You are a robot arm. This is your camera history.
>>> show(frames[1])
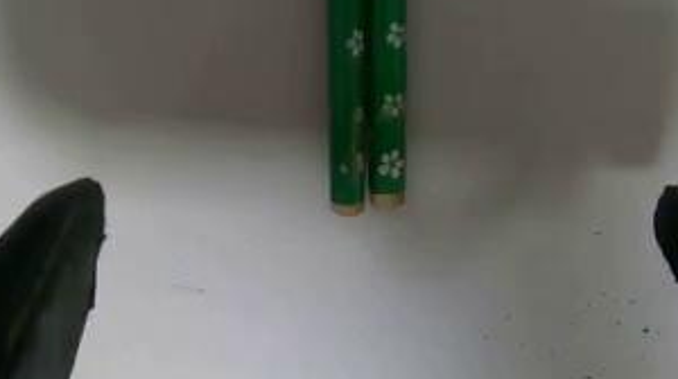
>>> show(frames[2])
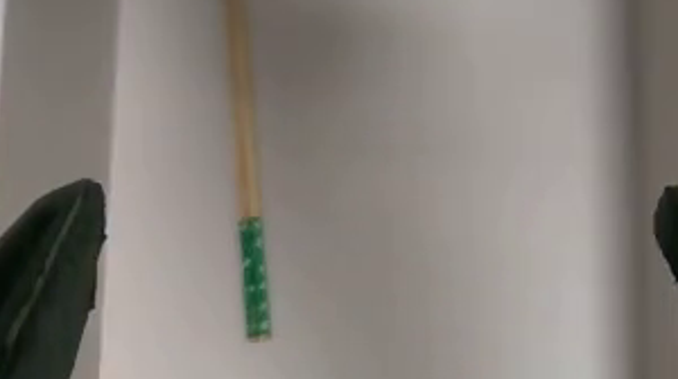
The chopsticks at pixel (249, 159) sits 0.448 metres from the camera.
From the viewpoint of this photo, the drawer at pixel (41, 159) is 0.363 metres away.
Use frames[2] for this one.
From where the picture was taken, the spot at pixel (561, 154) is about 0.441 metres away.
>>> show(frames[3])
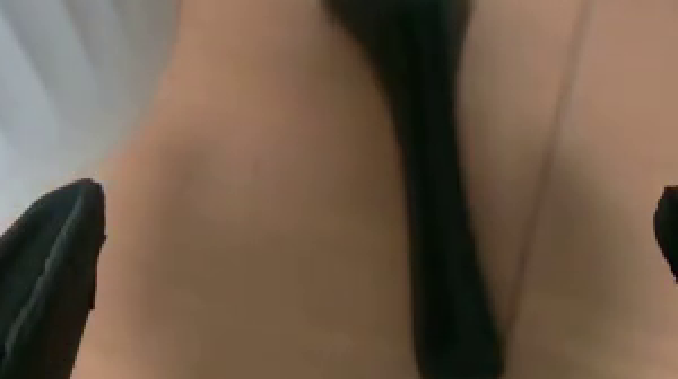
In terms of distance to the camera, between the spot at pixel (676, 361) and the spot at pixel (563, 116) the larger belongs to the spot at pixel (563, 116).
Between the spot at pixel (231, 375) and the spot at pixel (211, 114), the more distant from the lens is the spot at pixel (211, 114).
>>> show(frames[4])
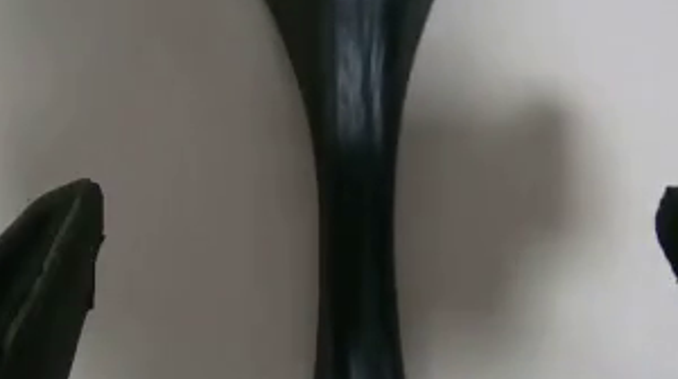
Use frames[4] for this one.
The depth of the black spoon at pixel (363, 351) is 0.159 metres.
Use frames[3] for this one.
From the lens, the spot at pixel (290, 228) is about 0.228 metres away.
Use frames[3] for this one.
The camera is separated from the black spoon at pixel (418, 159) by 0.224 metres.
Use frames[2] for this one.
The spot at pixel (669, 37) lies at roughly 0.385 metres from the camera.
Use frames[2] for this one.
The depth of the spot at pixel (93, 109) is 0.426 metres.
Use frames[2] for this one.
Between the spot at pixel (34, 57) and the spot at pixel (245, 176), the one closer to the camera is the spot at pixel (34, 57).
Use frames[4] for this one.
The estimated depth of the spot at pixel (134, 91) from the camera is 0.174 metres.
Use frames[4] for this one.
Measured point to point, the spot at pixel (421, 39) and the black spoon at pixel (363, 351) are 0.076 metres apart.
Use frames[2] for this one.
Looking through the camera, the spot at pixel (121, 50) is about 0.461 metres away.
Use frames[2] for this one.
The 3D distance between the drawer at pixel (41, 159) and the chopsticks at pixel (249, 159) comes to 0.126 metres.
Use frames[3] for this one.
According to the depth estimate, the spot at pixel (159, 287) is 0.216 metres from the camera.
